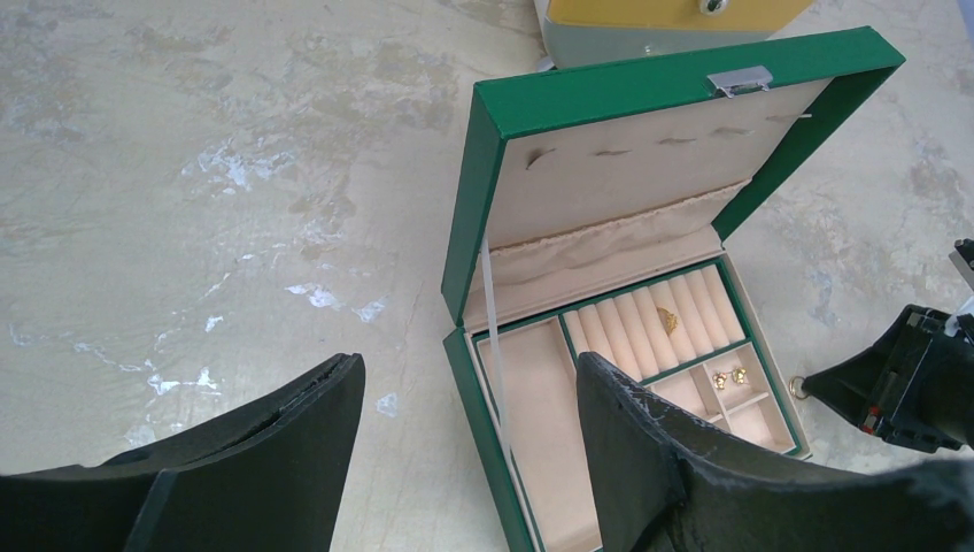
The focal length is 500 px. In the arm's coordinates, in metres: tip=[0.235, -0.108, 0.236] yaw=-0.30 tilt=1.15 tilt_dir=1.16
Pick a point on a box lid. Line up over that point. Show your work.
Box lid: at (607, 143)
Spot straight below the gripper: (406, 407)
Offset right in the image ≈ 0.074 m
Offset up in the image ≈ 0.114 m
Image right, in the arm's axes = (cos(yaw), sin(yaw)) = (cos(-0.30), sin(-0.30)) = (0.955, -0.296)
Image up, in the arm's axes = (-sin(yaw), cos(yaw)) = (0.296, 0.955)
Move = offset right × image right + offset up × image up = 0.074 × (0.955, -0.296) + 0.114 × (0.296, 0.955) = (0.104, 0.087) m
Target = tip + move = (0.235, -0.108) + (0.104, 0.087) = (0.339, -0.021) m
Length of the move = √(0.104² + 0.087²) = 0.136 m
Lined up before the move (within 0.02 m)? 0.136 ≥ 0.02, so no
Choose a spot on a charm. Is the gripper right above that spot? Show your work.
Charm: at (667, 316)
Spot straight below the gripper: (406, 407)
Offset right in the image ≈ 0.182 m
Offset up in the image ≈ 0.065 m
Image right, in the arm's axes = (cos(yaw), sin(yaw)) = (cos(-0.30), sin(-0.30)) = (0.955, -0.296)
Image up, in the arm's axes = (-sin(yaw), cos(yaw)) = (0.296, 0.955)
Move = offset right × image right + offset up × image up = 0.182 × (0.955, -0.296) + 0.065 × (0.296, 0.955) = (0.193, 0.008) m
Target = tip + move = (0.235, -0.108) + (0.193, 0.008) = (0.428, -0.100) m
Length of the move = √(0.193² + 0.008²) = 0.193 m
Lined up (within 0.02 m)? 0.193 ≥ 0.02, so no
